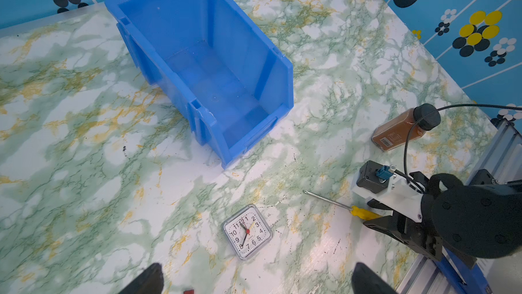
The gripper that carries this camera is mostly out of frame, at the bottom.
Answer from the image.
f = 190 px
distance left right from fingers to the screwdriver?
A: 20.5 cm left
B: 20.5 cm right
B
Quick one: fingertip distance to the clock?
A: 42.7 cm
B: 20.0 cm
B
What's the range from the camera to the screwdriver?
A: 35.6 cm
B: 67.1 cm
A
